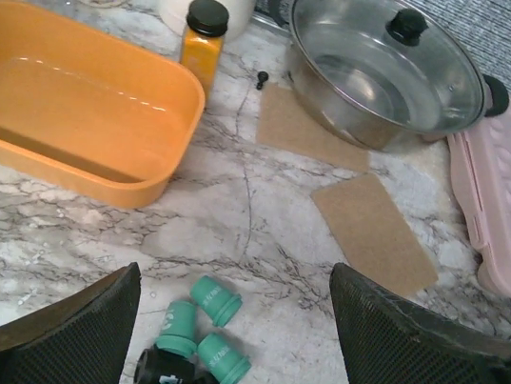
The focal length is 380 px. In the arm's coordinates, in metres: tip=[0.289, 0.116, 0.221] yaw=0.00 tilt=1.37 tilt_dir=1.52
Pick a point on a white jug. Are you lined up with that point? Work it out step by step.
White jug: at (176, 16)
Where the gripper would land if lowered straight down: (184, 355)
Offset right in the image ~ -0.039 m
Offset up in the image ~ 0.408 m
Image right, in the arm's axes = (cos(yaw), sin(yaw)) = (cos(0.00), sin(0.00)) = (1.000, 0.000)
Image up, in the arm's axes = (-sin(yaw), cos(yaw)) = (0.000, 1.000)
Move = offset right * image right + offset up * image up = -0.039 * (1.000, 0.000) + 0.408 * (0.000, 1.000) = (-0.039, 0.408) m
Goal = tip + move = (0.289, 0.116) + (-0.039, 0.408) = (0.250, 0.524) m
Length of the move = sqrt((-0.039)**2 + 0.408**2) = 0.410 m
Lined up (within 0.02 m)? 0.410 >= 0.02, so no
